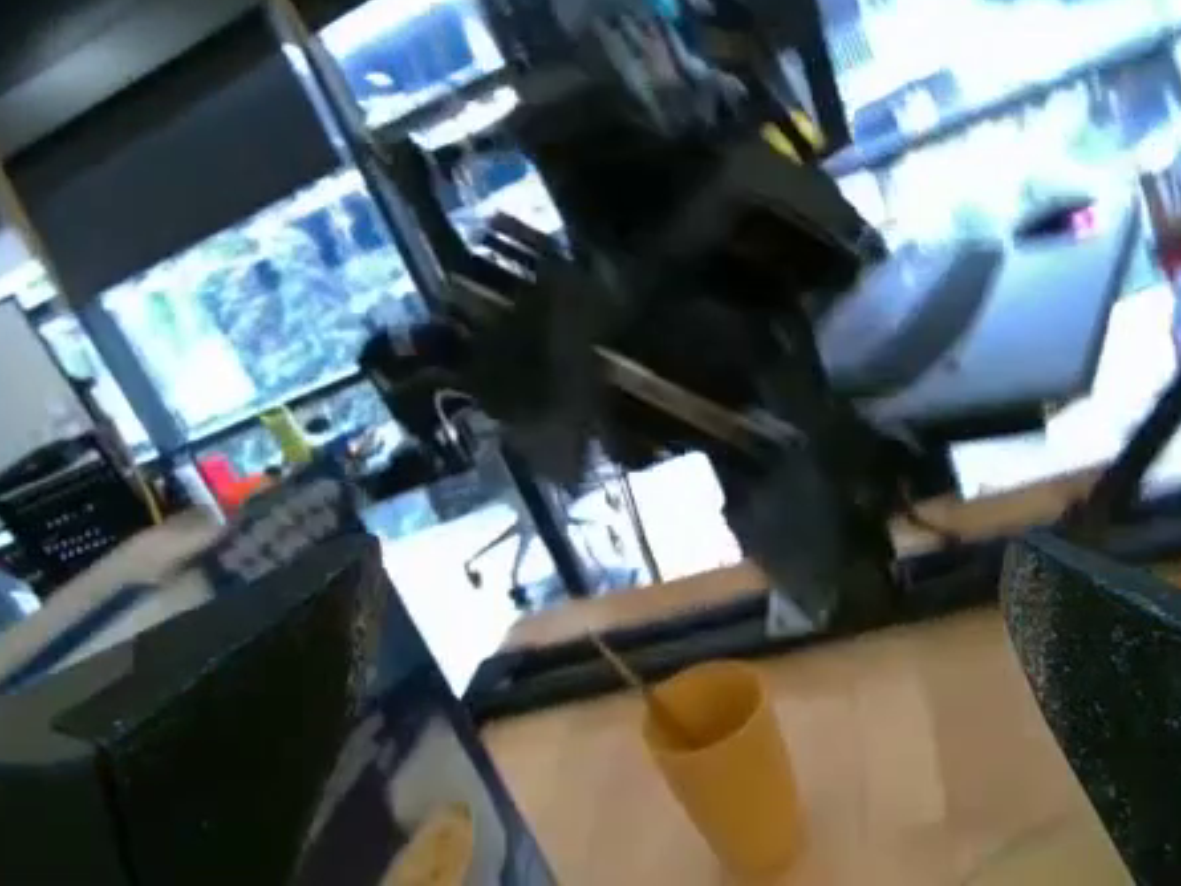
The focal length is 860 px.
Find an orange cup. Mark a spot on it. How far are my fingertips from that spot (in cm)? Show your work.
Where the fingertips would meet: at (687, 567), depth ~ 11.0 cm
Orange cup: at (709, 759), depth ~ 47.1 cm
Forward = object depth - fingertip depth = 47.1 - 11.0 = 36.1 cm
Right of the fingertips ~ 4.6 cm
Down from the fingertips ~ 16.9 cm
Total distance = sqrt(forward**2 + right**2 + down**2) = sqrt(36.1**2 + 4.6**2 + 16.9**2) = 40.1 cm
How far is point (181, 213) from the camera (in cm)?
324.5
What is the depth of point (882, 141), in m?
2.976
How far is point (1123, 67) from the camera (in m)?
2.813
